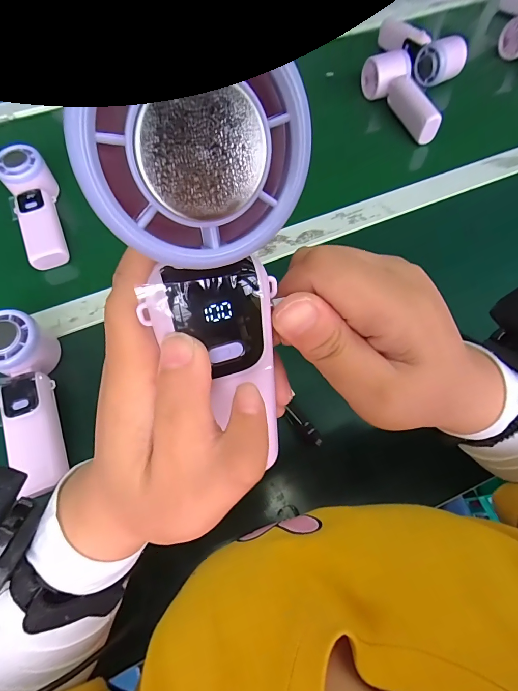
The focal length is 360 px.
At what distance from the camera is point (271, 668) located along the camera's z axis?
164 mm

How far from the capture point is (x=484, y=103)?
2.316 feet

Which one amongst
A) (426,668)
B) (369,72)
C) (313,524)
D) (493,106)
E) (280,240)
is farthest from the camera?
(493,106)

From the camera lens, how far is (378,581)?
20.0 centimetres

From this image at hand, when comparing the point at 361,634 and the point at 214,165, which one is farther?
the point at 361,634

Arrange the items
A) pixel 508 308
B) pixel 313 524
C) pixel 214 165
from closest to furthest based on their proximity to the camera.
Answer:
1. pixel 214 165
2. pixel 508 308
3. pixel 313 524

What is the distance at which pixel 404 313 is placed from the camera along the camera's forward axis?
129 millimetres

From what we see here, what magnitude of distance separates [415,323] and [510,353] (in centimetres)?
9.9

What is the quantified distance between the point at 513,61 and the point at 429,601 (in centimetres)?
85.9

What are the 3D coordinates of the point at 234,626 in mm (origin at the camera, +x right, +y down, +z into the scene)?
(-13, 145, 186)

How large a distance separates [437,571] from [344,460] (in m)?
0.232

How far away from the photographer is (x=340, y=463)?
0.432 meters

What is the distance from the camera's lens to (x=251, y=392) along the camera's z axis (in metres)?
0.119

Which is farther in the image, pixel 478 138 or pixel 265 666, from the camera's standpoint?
pixel 478 138

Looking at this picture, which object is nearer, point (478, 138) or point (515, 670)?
point (515, 670)

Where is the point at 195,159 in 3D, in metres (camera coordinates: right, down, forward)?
(-0.014, -0.043, 0.082)

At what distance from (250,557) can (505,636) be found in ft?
0.434

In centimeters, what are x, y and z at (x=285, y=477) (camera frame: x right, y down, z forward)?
(3.3, 16.7, 45.9)

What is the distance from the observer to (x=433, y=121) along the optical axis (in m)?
0.501

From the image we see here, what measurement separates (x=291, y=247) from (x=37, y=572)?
14.99 inches

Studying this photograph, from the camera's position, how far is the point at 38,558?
0.544 ft

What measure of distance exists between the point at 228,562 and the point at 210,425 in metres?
0.160

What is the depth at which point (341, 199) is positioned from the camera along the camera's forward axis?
2.505ft
